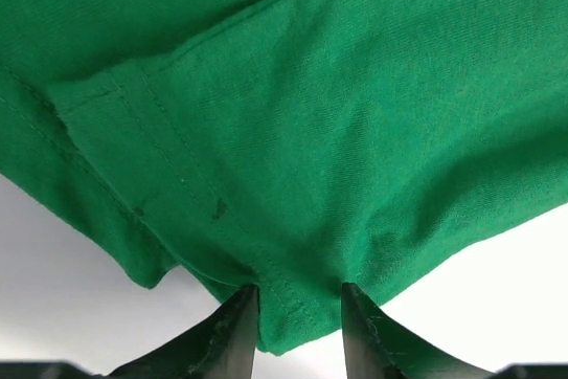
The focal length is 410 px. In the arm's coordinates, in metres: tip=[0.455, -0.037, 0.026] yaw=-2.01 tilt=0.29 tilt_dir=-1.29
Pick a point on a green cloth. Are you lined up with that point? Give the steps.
Green cloth: at (297, 142)
Going straight down, the gripper lands at: (295, 287)
Offset right in the picture ≈ 0.002 m
Offset up in the picture ≈ 0.059 m
Picture right, in the arm's axes = (cos(yaw), sin(yaw)) = (cos(-2.01), sin(-2.01)) = (-0.425, -0.905)
Picture up, in the arm's axes = (-sin(yaw), cos(yaw)) = (0.905, -0.425)
Move = offset right × picture right + offset up × picture up = 0.002 × (-0.425, -0.905) + 0.059 × (0.905, -0.425) = (0.053, -0.027) m
New position = tip + move = (0.455, -0.037) + (0.053, -0.027) = (0.508, -0.064) m
Length of the move = √(0.053² + (-0.027)²) = 0.059 m
Lined up (within 0.02 m)? 0.059 ≥ 0.02, so no
